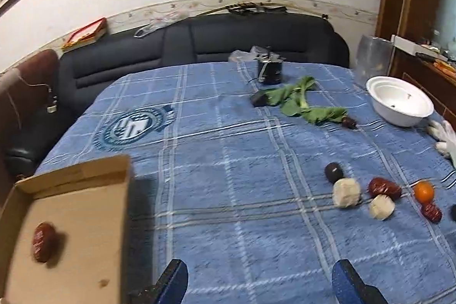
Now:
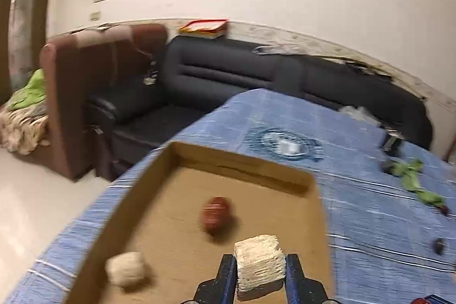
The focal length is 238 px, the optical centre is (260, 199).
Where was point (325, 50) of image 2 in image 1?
[208, 6]
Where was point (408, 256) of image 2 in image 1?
[282, 203]
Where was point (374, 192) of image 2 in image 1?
[233, 136]
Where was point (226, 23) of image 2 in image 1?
[104, 21]
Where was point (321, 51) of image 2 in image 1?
[203, 9]
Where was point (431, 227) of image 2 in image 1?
[326, 150]
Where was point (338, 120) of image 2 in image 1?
[211, 71]
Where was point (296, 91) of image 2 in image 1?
[187, 57]
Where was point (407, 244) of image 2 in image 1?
[282, 186]
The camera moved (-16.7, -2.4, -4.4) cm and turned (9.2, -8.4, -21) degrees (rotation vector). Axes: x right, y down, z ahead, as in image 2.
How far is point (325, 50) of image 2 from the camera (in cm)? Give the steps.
In image 1: (208, 6)
Lens distortion: too large to triangulate
Estimated depth ≈ 130.1 cm
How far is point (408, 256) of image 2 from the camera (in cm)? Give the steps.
In image 1: (282, 203)
Lens distortion: too large to triangulate
Estimated depth ≈ 28.8 cm
